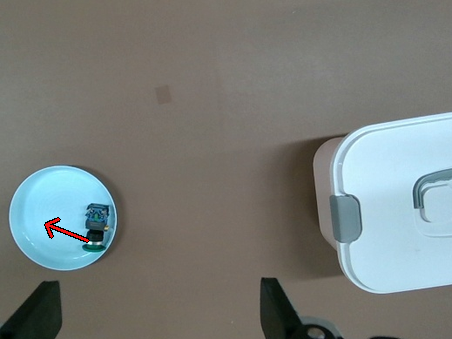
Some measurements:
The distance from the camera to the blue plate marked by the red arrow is 0.599 meters.
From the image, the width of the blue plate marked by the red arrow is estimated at 0.187 meters.
